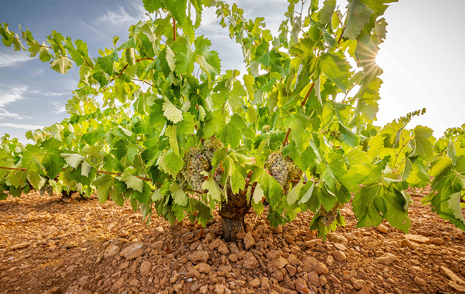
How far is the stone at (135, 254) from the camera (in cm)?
68.7
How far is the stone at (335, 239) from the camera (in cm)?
73.4
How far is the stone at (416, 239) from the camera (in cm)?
73.9
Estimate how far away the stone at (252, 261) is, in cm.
62.8
